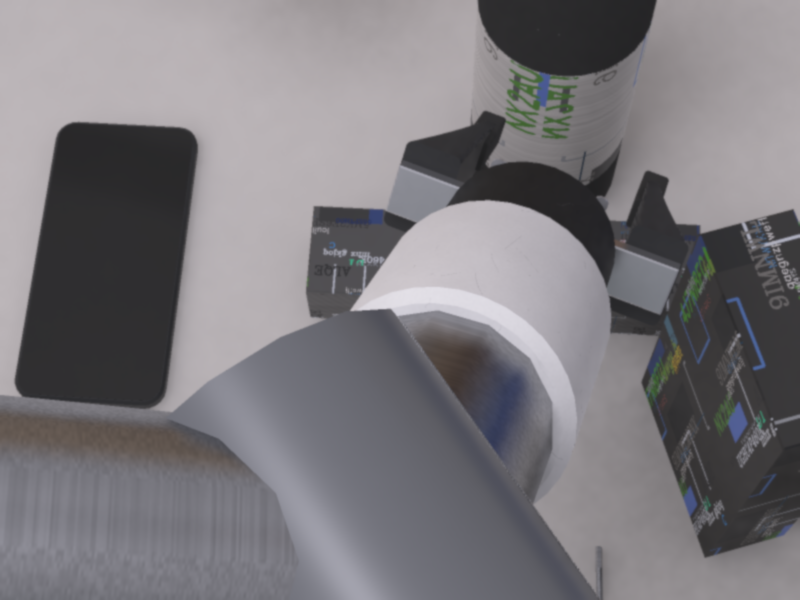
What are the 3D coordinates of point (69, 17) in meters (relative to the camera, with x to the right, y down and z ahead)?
(-0.180, -0.154, 0.848)

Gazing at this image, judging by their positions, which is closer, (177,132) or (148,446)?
(148,446)

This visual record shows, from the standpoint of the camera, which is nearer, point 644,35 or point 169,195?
point 644,35

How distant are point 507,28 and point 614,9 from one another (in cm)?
4.7

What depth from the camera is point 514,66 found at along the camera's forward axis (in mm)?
664

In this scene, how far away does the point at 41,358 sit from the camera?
76.4cm

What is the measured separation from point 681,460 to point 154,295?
0.883 feet

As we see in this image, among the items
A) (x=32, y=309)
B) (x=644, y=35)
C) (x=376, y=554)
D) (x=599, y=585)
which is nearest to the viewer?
(x=376, y=554)

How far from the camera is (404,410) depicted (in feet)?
1.017

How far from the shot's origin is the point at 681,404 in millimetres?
696

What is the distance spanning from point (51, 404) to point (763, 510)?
1.406 feet

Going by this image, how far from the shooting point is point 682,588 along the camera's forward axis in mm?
724

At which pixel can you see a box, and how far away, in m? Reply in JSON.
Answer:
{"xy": [734, 383], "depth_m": 0.607}

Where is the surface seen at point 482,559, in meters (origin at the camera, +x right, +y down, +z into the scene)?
(0.016, 0.049, 0.296)

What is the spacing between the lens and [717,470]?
0.665 meters

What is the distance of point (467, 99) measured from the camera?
0.825 metres

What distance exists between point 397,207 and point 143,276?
0.994 ft

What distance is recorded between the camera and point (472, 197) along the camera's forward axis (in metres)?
0.460
